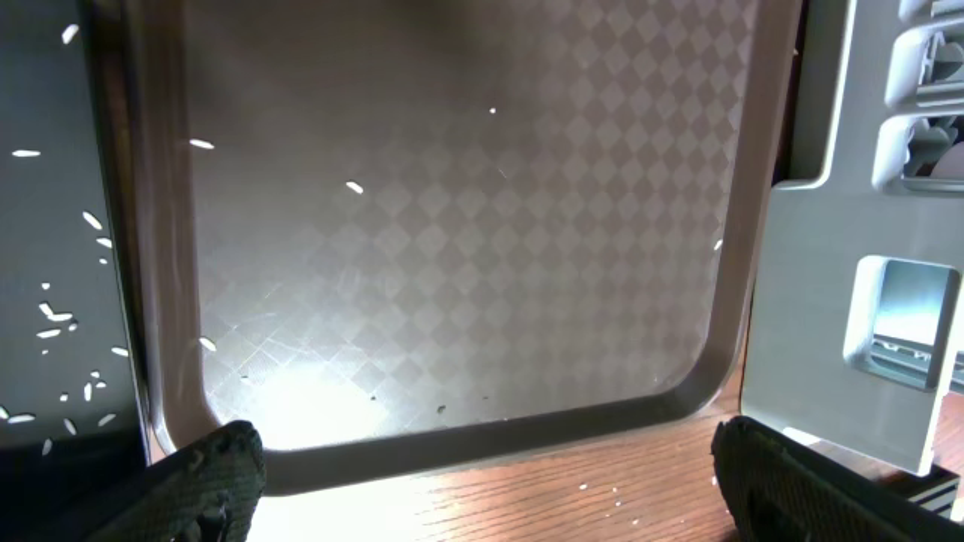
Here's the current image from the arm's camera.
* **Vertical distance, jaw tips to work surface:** 12.5 cm
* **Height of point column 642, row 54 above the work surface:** 0.0 cm
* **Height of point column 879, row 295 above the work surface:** 6.0 cm
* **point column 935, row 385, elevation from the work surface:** 9.6 cm
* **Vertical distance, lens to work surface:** 20.2 cm
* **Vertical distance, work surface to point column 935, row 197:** 7.7 cm
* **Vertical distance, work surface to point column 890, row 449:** 8.5 cm
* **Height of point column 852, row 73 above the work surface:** 2.8 cm
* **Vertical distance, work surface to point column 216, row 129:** 0.0 cm
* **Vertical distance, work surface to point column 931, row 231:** 7.9 cm
